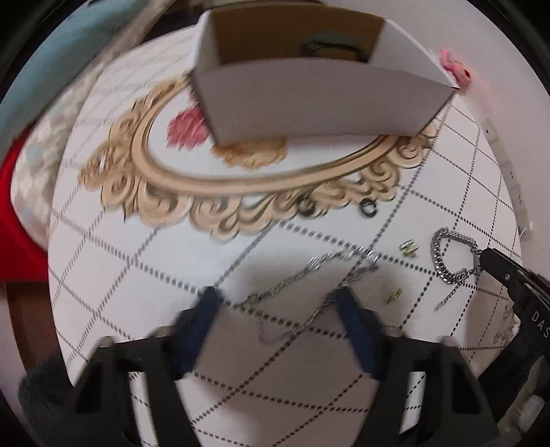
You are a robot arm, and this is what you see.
Question: How much larger is the depth of point (189, 97) than that of point (249, 110)? Give it in centimetres. Answer in a sentence.
Answer: Point (189, 97) sits deeper in the scene than point (249, 110), by 4.5 cm.

Question: camera to point (381, 172) distance pls
Give it in centimetres. Answer in a sentence.
Answer: The image puts point (381, 172) at a depth of 14.0 cm.

Question: Check whether point (284, 351) lies at a greater depth than point (365, 181).
Answer: nope

Question: Point (335, 133) is how far from the camera? Give it in centimetres. Answer in a sentence.
Answer: Looking through the camera, point (335, 133) is about 14.4 cm away.

